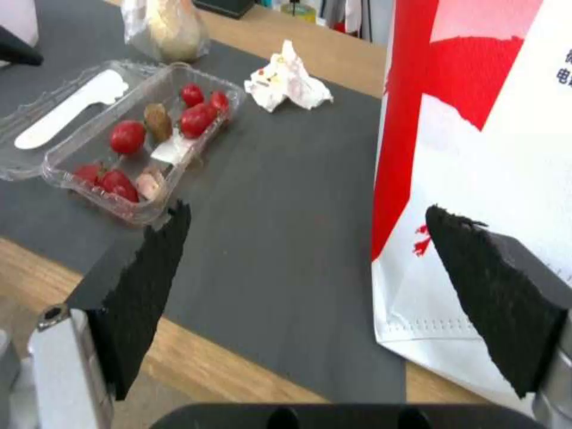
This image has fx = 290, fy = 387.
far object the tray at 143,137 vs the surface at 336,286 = tray at 143,137
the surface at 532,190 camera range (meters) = 0.139
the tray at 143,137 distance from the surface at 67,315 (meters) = 0.254
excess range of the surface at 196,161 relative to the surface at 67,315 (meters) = 0.243
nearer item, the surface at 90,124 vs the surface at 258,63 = surface at 90,124
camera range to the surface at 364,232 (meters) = 0.294
